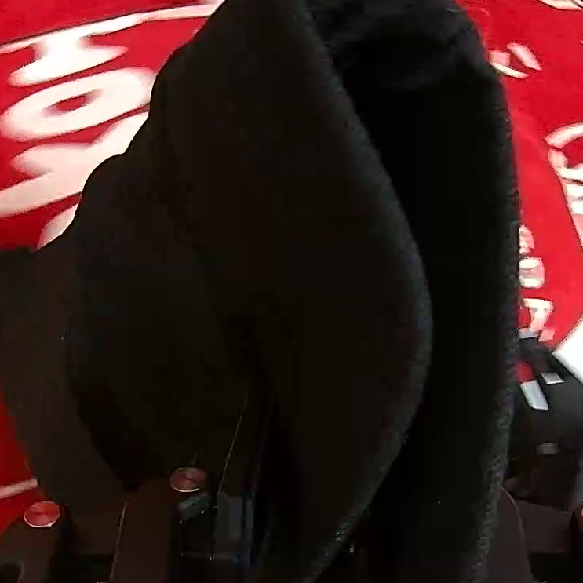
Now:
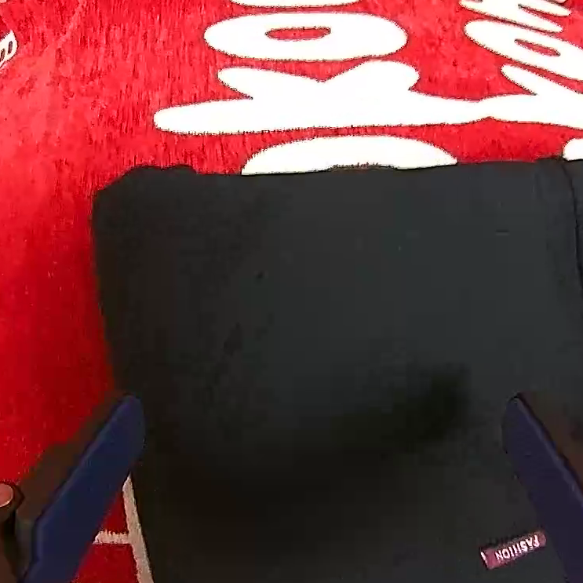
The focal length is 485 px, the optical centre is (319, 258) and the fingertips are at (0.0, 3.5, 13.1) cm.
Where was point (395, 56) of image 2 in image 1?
[145, 106]
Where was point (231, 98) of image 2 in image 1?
[27, 178]
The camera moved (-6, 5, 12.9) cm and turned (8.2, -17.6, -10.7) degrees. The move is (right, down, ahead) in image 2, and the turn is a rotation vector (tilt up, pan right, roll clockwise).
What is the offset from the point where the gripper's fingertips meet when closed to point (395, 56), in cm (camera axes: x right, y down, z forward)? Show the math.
Match in image 1: (145, 106)
Lens distortion: significant, but it mostly cancels in the depth
Corrected for the turn = (145, 106) rotated by (-8.2, 17.6, 10.7) degrees = (325, 171)
Disparity in y = 171 - 56 = 115 px
Pixels from centre = 171 - 258 = -87 px
Depth = (focal length · move down - pixels from centre · move ahead) / disparity = (485 · 5 - (-87) · 12.9) / 115 = (2425 - (-1122.3)) / 115 = 3547.3 / 115 = 30.8 cm
Right of the camera ≈ 5.2 cm
Down from the camera ≈ -13.8 cm
From the fingertips = (right, down, depth) - fingertips = (5.2, -13.8, 30.8) - (0.0, 3.5, 13.1) = (5.2, -17.3, 17.7) cm
Between the fingers? no
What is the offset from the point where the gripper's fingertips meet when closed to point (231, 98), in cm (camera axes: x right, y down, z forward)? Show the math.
Match in image 1: (27, 178)
Lens distortion: too large to triangulate
Depth ≈ 27.0 cm
Right of the camera ≈ -5.2 cm
Down from the camera ≈ -9.3 cm
From the fingertips = (right, down, depth) - fingertips = (-5.2, -9.3, 27.0) - (0.0, 3.5, 13.1) = (-5.2, -12.8, 13.9) cm
Between the fingers? no
